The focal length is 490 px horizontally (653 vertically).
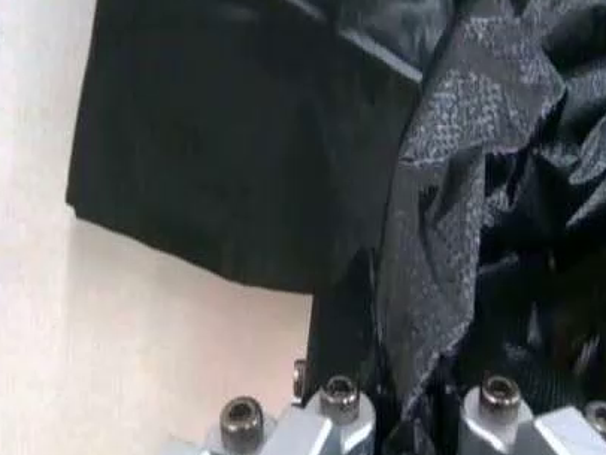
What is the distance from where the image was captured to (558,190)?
12.3cm

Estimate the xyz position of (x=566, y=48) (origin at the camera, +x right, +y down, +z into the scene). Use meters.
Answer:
(0.069, -0.035, 0.124)

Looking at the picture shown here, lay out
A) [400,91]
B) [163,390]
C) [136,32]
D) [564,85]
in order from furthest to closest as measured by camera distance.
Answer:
[163,390] → [400,91] → [136,32] → [564,85]

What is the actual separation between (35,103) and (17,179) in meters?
0.04

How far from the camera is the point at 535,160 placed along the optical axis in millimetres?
118

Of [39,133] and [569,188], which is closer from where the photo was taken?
[569,188]

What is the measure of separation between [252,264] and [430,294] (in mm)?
197

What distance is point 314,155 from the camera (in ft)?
0.91

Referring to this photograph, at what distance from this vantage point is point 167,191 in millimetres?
268

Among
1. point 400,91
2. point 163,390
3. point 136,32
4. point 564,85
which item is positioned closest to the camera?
point 564,85

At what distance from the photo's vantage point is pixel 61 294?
0.32 meters

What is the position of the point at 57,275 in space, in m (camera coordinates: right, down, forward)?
(-0.150, 0.023, 0.313)

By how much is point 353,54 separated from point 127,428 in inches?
10.55

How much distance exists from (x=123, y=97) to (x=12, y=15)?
6.2 cm

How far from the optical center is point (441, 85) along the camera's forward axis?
0.378 ft

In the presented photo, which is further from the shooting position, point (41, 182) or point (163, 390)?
point (163, 390)

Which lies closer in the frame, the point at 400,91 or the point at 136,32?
the point at 136,32

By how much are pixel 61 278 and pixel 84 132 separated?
95 mm

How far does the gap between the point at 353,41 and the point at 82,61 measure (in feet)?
0.47

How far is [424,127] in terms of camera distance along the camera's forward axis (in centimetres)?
11.1

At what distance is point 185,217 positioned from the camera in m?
0.27

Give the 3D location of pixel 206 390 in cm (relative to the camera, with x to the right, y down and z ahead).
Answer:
(-7.3, 9.6, 38.1)

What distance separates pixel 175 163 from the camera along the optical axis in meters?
0.26
